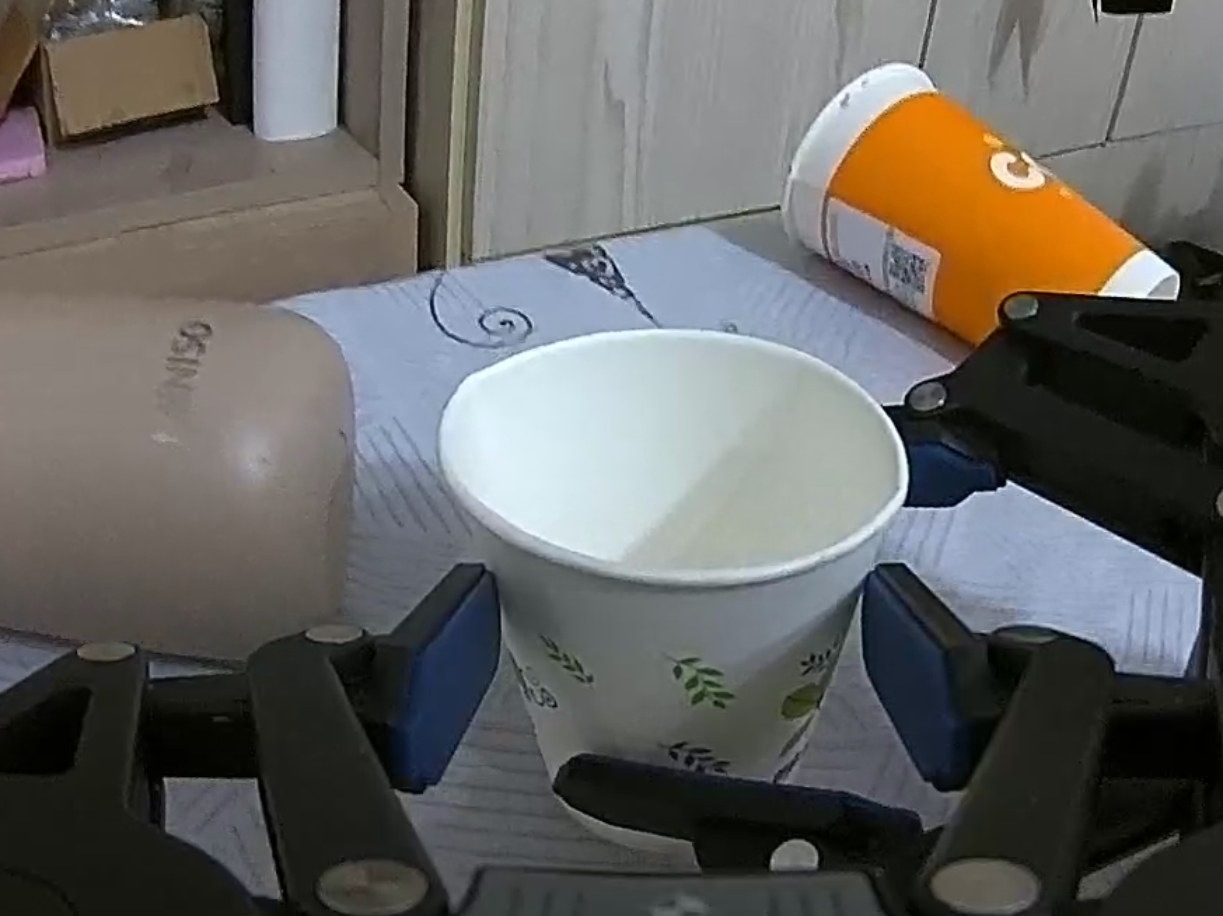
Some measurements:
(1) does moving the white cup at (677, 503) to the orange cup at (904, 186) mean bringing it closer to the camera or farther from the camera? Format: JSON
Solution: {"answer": "farther"}
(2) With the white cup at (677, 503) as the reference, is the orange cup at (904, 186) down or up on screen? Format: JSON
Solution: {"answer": "up"}
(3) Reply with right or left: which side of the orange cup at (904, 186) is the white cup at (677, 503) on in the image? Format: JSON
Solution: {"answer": "left"}
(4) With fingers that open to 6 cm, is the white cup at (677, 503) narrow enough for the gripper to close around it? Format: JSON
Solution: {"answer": true}
